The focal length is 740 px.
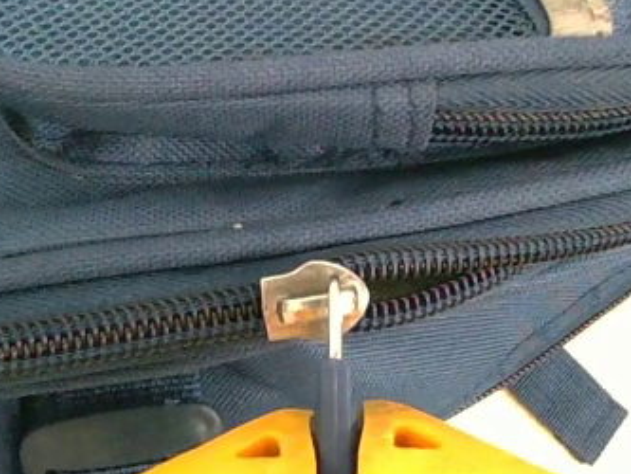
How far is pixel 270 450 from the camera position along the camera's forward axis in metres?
0.081

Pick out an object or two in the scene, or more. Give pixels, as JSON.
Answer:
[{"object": "silver metal slider", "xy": [313, 298]}]

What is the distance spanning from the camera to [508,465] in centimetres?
7.5

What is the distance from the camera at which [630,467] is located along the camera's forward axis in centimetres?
27.0

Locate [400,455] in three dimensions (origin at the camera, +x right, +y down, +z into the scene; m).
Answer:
(0.009, 0.022, 0.078)

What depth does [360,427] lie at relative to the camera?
0.084 m

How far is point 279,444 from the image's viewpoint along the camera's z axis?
3.20 inches

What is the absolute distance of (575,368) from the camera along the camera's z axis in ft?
0.880

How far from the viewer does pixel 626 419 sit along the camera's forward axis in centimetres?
27.6

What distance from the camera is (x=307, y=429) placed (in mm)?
84
